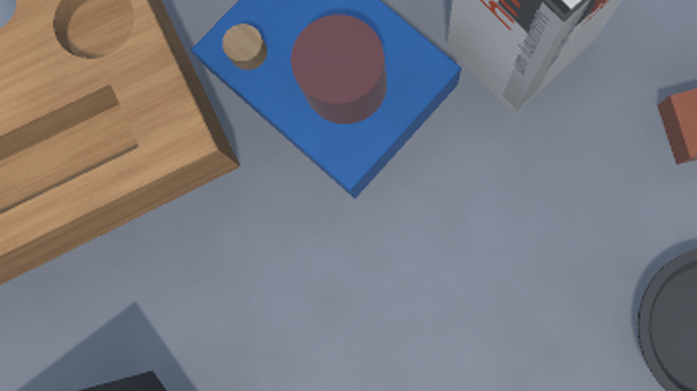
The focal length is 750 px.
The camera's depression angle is 81 deg.
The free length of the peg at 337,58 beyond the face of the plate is 3 cm.
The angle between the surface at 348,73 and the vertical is 90 deg.
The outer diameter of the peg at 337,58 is 3 cm.
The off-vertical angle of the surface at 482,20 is 0 deg.
